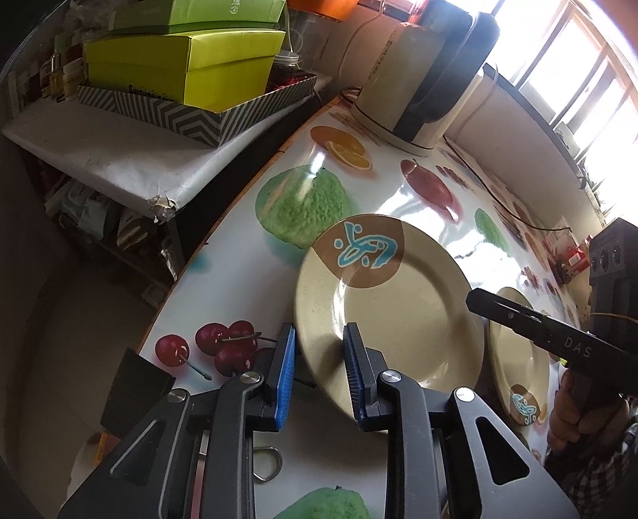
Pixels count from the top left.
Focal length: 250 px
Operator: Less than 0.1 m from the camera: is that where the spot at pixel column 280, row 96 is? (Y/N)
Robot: N
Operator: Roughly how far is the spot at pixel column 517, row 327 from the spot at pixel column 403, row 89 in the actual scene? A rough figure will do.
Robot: 0.28 m
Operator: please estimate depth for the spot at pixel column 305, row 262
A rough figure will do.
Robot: 0.13 m
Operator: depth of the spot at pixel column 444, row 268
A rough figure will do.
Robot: 0.17 m
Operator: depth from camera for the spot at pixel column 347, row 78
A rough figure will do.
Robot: 0.40 m
